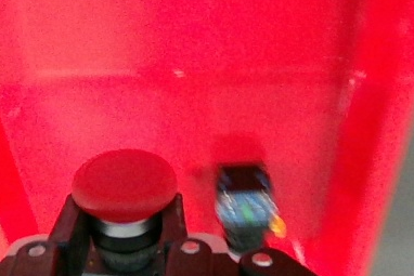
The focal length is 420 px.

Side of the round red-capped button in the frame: left.
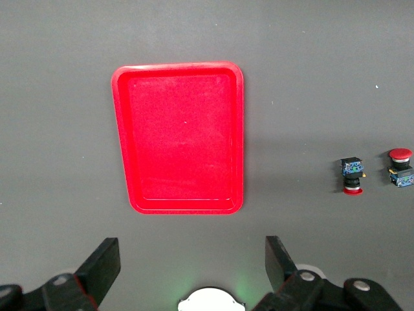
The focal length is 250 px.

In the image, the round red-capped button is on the right.
